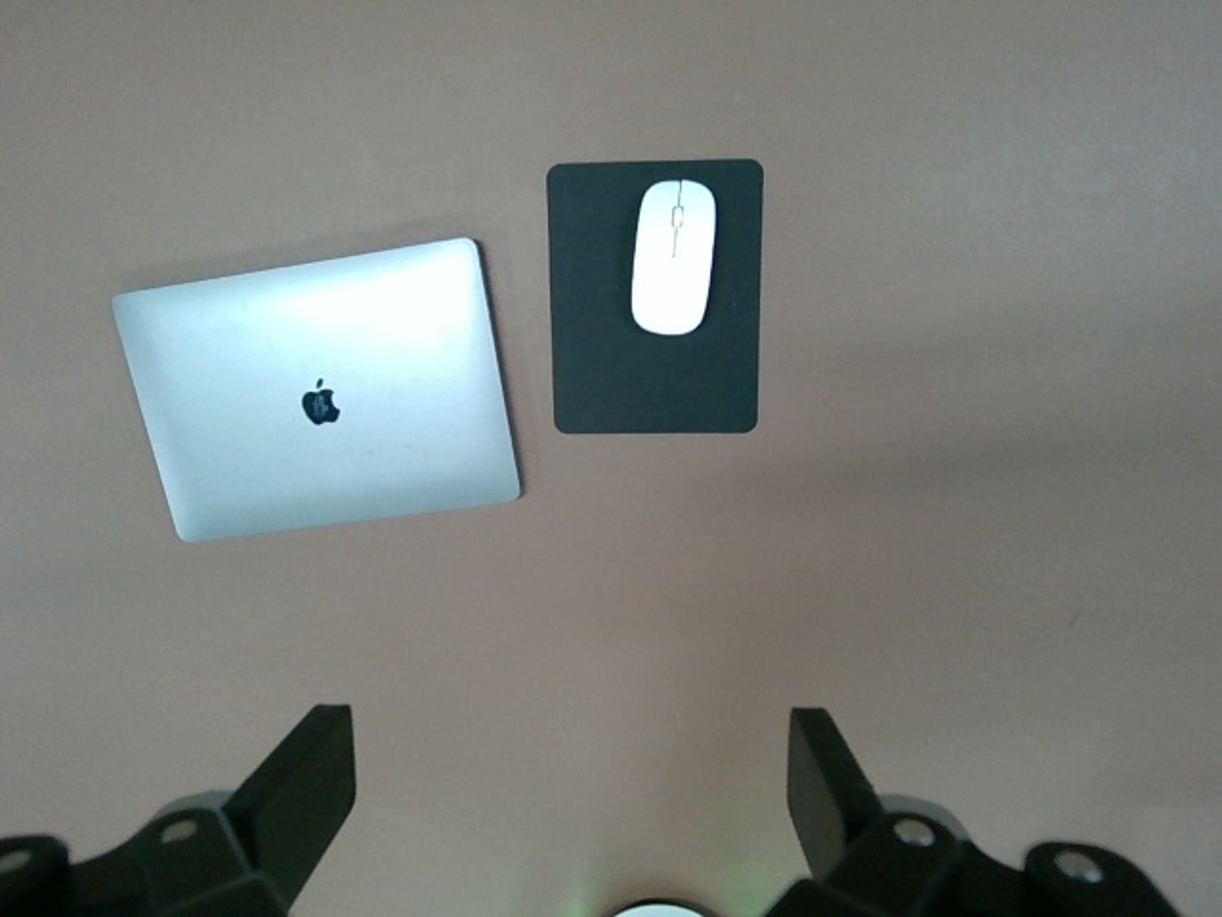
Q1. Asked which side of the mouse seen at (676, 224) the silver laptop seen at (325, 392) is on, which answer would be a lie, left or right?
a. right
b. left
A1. a. right

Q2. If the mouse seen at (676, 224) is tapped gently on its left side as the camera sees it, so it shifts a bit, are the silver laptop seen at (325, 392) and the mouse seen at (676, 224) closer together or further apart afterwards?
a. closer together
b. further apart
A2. b. further apart

